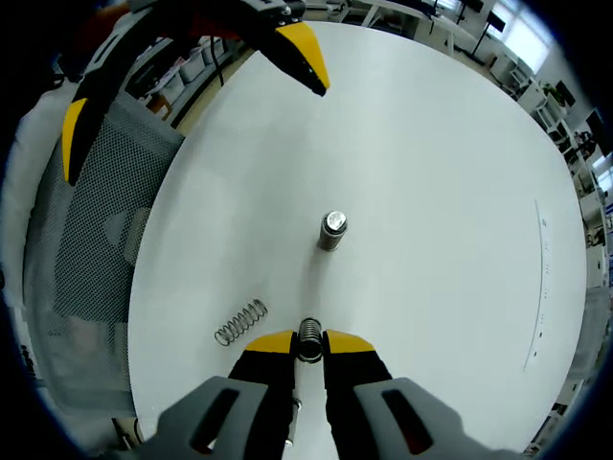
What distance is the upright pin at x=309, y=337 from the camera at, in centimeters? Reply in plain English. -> The picture puts the upright pin at x=309, y=337 at a depth of 10.5 cm.
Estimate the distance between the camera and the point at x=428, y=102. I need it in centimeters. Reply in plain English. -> The distance from the camera to the point at x=428, y=102 is 22.2 cm.
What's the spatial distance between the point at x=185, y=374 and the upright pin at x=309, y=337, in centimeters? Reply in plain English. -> As the crow flies, the point at x=185, y=374 to the upright pin at x=309, y=337 is 15.9 cm.
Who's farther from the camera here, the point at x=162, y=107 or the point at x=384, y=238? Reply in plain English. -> Between the point at x=162, y=107 and the point at x=384, y=238, the one lying at greater depth is the point at x=162, y=107.
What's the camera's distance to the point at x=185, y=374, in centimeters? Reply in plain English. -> The point at x=185, y=374 sits 14.3 cm from the camera.
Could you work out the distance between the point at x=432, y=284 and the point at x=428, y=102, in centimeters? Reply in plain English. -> A string stretched from the point at x=432, y=284 to the point at x=428, y=102 would measure 27.1 cm.
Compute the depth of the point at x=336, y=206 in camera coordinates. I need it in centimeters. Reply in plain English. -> Looking through the camera, the point at x=336, y=206 is about 18.1 cm away.
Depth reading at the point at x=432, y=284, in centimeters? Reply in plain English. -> Seen from the camera, the point at x=432, y=284 lies at a depth of 16.3 cm.
